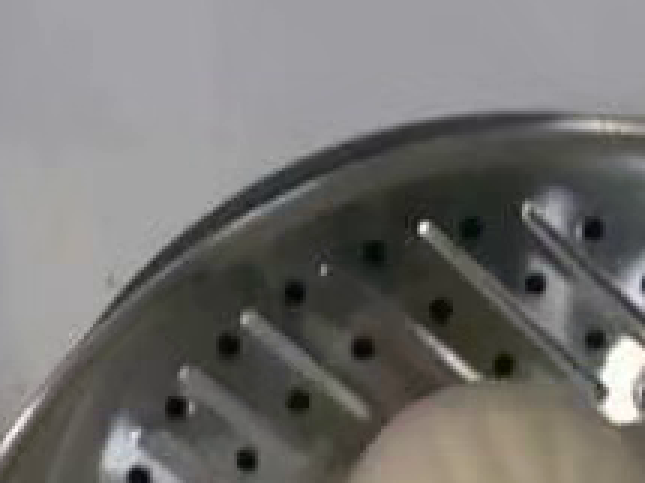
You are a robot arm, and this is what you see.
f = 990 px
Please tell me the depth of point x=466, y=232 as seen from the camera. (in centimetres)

28 centimetres

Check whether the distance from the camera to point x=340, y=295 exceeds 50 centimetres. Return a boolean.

false

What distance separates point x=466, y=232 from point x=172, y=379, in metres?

0.09 metres

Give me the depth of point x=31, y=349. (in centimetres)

43 centimetres

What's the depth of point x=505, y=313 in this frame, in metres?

0.28 metres

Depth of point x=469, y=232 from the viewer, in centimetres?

28 centimetres

